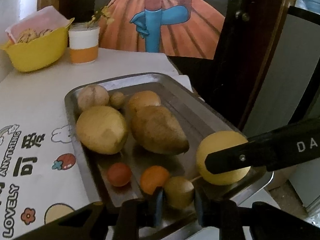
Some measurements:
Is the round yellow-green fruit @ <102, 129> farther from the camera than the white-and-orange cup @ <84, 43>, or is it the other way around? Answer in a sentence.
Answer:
Seen from the camera, of the round yellow-green fruit @ <102, 129> and the white-and-orange cup @ <84, 43> the further one is the white-and-orange cup.
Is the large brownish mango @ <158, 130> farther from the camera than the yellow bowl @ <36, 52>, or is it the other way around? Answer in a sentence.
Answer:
Seen from the camera, of the large brownish mango @ <158, 130> and the yellow bowl @ <36, 52> the further one is the yellow bowl.
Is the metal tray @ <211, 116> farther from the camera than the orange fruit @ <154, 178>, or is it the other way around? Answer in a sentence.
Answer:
Seen from the camera, of the metal tray @ <211, 116> and the orange fruit @ <154, 178> the further one is the metal tray.
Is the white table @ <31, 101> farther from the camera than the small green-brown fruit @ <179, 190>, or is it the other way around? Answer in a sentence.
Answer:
Seen from the camera, of the white table @ <31, 101> and the small green-brown fruit @ <179, 190> the further one is the white table.
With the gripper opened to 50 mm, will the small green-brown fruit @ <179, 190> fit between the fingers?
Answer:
yep
